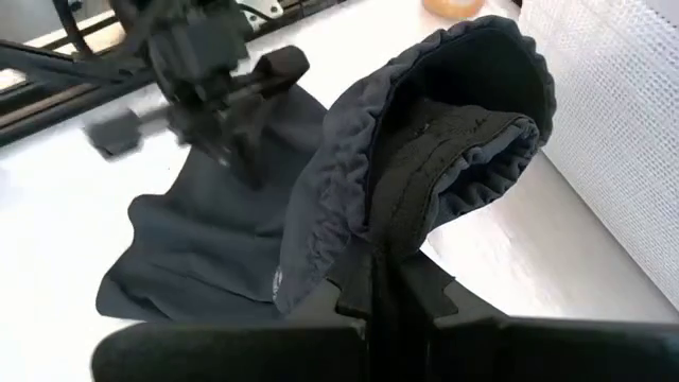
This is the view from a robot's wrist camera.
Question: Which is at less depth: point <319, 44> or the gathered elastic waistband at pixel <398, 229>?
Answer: the gathered elastic waistband at pixel <398, 229>

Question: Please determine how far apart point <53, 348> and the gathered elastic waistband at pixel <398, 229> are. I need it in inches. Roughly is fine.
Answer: 15 inches

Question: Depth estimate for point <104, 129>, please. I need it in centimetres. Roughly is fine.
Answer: 25 centimetres

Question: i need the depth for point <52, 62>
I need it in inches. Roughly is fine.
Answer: 14 inches

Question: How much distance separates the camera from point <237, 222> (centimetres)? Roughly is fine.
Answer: 36 centimetres

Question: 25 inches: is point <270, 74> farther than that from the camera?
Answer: no

